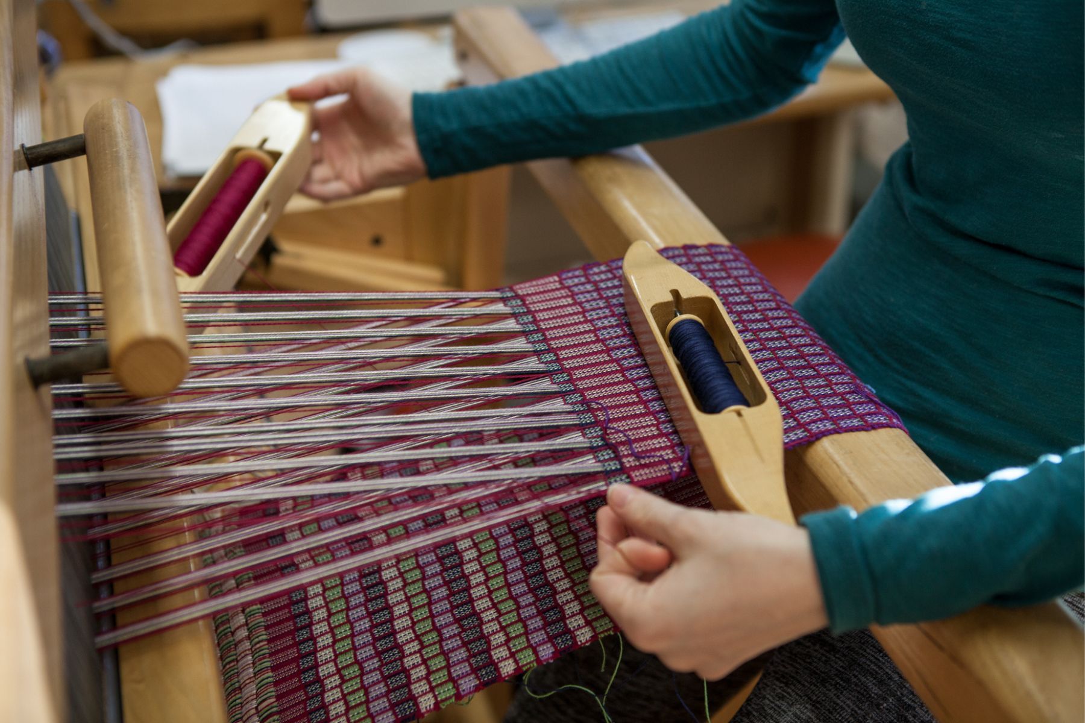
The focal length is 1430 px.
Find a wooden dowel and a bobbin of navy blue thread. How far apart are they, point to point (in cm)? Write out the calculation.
Wooden dowel: pixel (134, 253), depth ≈ 63.8 cm
Bobbin of navy blue thread: pixel (703, 366), depth ≈ 73.5 cm
Offset in the image plane ≈ 27.0 cm
Depth offset = 73.5 − 63.8 = 9.7 cm
Straight-line distance = √(offset in the image plane² + depth offset²) = √(27.0² + 9.7²) = 28.7 cm
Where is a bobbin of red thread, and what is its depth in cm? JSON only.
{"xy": [222, 211], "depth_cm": 88.6}
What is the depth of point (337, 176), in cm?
102.0
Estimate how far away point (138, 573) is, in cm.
69.8
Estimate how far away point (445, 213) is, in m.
1.284
